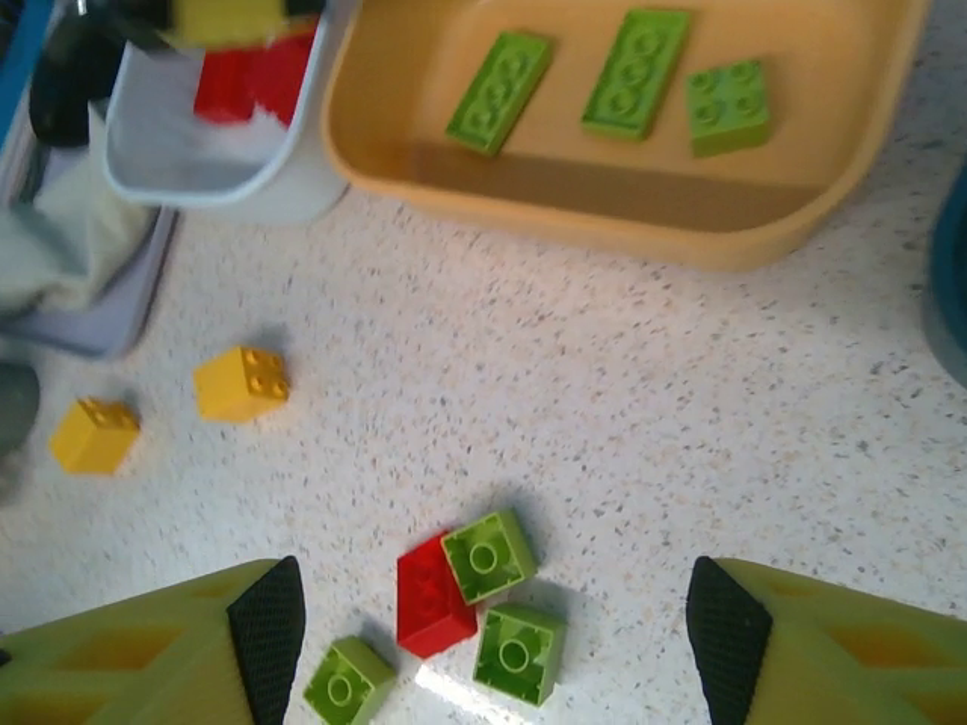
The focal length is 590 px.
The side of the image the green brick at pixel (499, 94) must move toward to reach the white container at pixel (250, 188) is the left.
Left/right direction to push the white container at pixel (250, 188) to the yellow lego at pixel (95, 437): left.
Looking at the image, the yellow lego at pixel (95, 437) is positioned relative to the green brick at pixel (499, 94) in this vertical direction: down.
